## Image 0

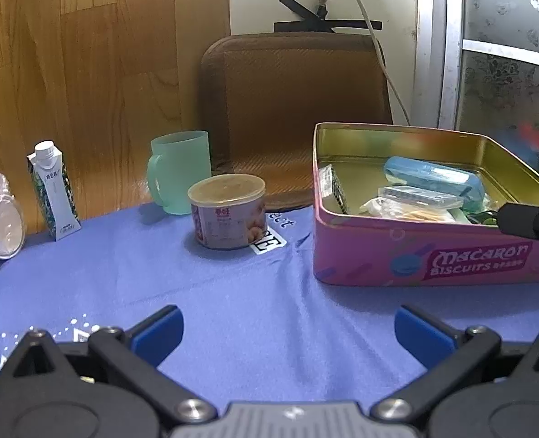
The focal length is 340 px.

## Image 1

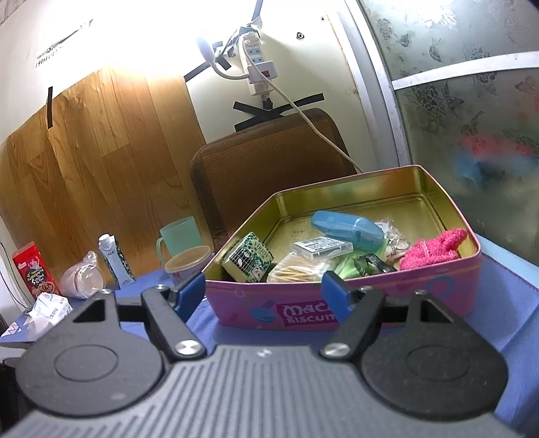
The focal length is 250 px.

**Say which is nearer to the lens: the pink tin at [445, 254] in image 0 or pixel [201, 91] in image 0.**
The pink tin at [445, 254] in image 0

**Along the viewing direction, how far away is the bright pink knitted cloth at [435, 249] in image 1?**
About 202 mm

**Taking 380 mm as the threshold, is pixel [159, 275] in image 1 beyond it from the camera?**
Yes

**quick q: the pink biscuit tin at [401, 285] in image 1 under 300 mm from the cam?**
Yes

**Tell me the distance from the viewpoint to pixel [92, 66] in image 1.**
About 457 mm

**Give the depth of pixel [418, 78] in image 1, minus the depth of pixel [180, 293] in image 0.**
96 mm

